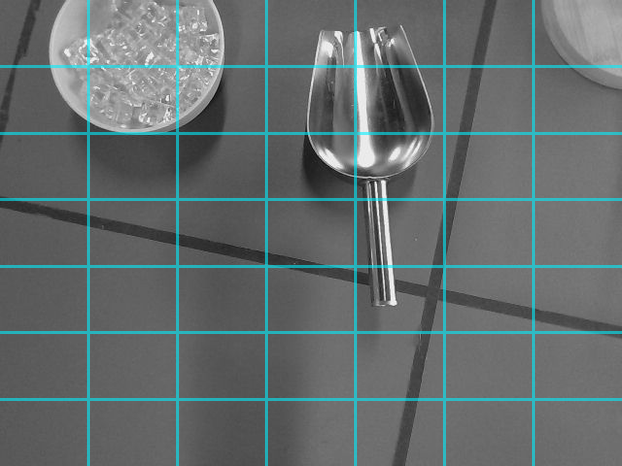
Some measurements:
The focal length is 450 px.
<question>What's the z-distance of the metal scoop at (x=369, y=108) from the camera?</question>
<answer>approx. 36.5 cm</answer>
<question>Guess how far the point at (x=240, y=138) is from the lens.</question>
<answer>approx. 39.0 cm</answer>
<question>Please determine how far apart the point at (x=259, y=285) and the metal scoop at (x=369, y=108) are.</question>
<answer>approx. 17.3 cm</answer>
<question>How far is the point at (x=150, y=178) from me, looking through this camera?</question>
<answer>approx. 39.0 cm</answer>
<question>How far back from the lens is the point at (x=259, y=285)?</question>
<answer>approx. 38.1 cm</answer>
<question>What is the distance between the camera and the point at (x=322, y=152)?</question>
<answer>approx. 35.0 cm</answer>
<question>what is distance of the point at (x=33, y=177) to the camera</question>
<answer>approx. 39.4 cm</answer>
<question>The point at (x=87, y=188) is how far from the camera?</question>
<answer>approx. 39.1 cm</answer>
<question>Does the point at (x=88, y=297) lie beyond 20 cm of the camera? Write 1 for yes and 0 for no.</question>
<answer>1</answer>
